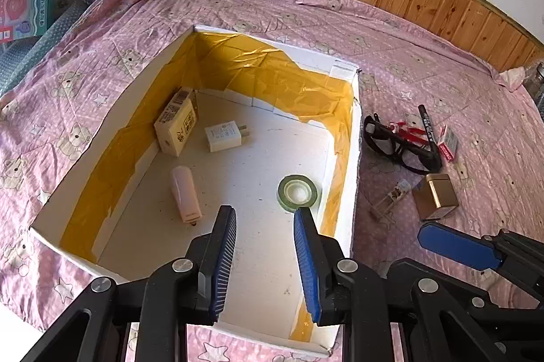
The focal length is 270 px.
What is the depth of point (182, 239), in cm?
27.3
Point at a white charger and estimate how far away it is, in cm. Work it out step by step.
Location: (225, 135)
Edges: (223, 122), (230, 148)
Apparent span = √((230 - 223)² + (148 - 122)²) = 27 px
Actual span ≈ 3.5 cm
Depth = focal length · actual span / apparent span = 270 · 3.5 / 27 = 35.0 cm
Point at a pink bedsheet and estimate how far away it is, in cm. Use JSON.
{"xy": [463, 92], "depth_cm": 55.6}
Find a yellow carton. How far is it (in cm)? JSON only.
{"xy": [175, 123], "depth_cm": 31.0}
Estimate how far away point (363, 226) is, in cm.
30.8
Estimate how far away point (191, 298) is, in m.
0.069
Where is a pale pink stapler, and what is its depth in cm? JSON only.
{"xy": [186, 194], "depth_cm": 27.1}
